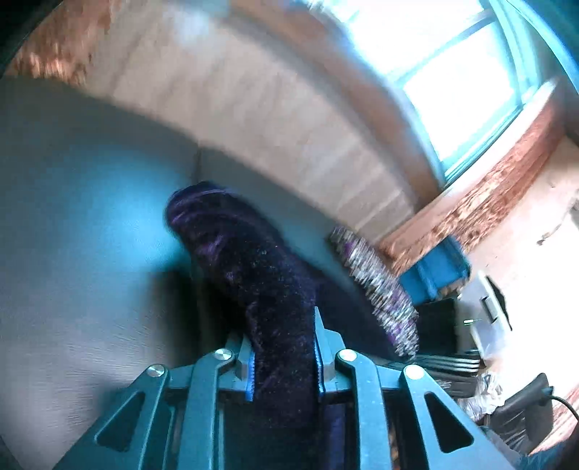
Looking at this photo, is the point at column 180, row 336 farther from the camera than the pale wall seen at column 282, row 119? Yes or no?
No.
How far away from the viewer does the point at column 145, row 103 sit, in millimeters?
Approximately 409 millimeters.
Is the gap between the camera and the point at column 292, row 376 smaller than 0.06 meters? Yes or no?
No.
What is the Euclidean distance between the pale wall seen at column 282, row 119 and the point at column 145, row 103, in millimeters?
Just about 401 millimeters.
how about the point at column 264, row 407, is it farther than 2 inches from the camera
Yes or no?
Yes.
